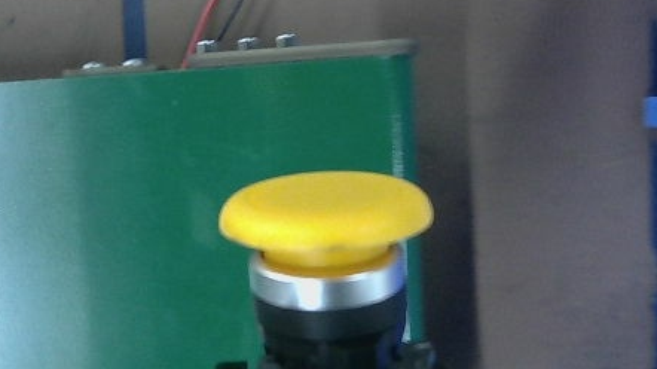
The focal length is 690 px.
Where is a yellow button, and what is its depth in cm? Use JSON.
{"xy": [323, 223], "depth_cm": 13.3}
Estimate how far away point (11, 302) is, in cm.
25.1
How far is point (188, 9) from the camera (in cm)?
31.3
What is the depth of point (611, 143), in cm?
31.9
